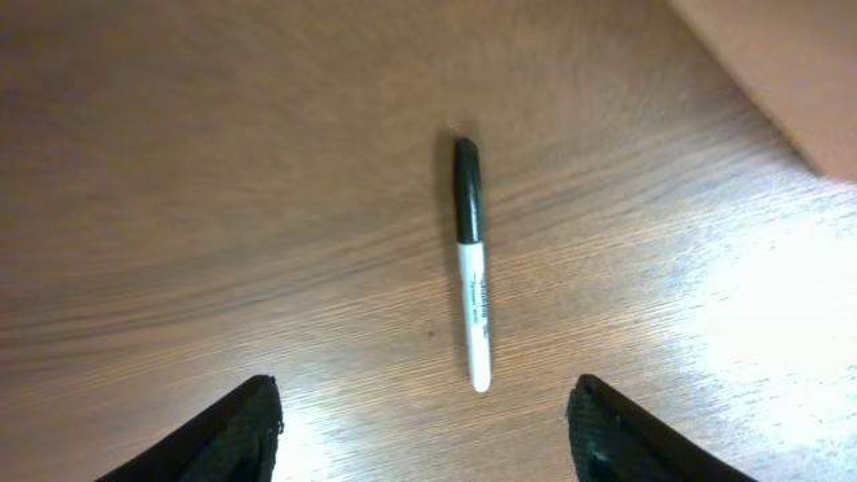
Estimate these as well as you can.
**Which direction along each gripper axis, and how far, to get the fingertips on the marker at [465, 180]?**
Right 1.7 centimetres; up 0.8 centimetres; forward 12.7 centimetres.

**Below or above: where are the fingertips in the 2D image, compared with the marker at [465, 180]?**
Below.

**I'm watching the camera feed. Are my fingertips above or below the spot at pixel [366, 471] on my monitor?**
Above.

